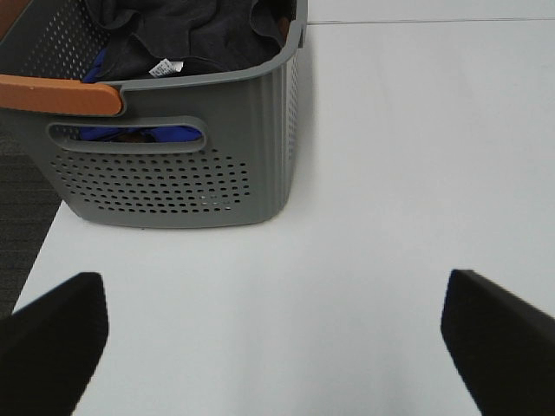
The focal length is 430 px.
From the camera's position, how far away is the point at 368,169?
0.479m

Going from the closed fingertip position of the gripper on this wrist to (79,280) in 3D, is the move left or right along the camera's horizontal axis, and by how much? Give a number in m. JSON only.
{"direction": "left", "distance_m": 0.049}

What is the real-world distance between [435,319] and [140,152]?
0.920 ft

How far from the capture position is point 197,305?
0.382 metres

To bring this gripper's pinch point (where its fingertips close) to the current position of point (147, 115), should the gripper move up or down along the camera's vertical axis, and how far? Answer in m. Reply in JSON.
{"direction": "up", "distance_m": 0.085}

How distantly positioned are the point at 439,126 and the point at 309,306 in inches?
11.25

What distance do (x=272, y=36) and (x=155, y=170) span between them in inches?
9.84

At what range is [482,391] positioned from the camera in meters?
0.104

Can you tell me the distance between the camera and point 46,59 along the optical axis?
0.436 m

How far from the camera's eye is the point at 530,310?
9.4 centimetres

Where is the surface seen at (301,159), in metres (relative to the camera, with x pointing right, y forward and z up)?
(0.029, 0.494, 0.035)

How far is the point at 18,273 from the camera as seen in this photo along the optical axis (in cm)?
128.5

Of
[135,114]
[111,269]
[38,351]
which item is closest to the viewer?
[38,351]

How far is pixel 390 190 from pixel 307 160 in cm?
9.9

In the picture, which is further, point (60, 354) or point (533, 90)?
point (533, 90)

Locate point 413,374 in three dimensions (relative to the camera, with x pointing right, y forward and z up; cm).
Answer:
(10.7, 33.7, -14.5)

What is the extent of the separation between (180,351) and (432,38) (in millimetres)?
560

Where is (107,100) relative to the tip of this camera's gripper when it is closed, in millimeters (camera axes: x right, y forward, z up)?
(-114, 171, 92)

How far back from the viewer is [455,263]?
398 mm

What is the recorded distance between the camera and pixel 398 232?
42.3cm

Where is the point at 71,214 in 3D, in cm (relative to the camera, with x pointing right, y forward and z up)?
(-21.5, 45.5, -2.7)

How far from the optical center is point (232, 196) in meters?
0.393

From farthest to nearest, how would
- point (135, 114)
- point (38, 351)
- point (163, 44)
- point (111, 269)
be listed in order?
1. point (163, 44)
2. point (111, 269)
3. point (135, 114)
4. point (38, 351)

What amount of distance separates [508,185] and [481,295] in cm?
40.8

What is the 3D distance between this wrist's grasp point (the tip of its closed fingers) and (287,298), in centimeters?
27.0

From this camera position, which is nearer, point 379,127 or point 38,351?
point 38,351

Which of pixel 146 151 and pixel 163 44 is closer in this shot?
pixel 146 151
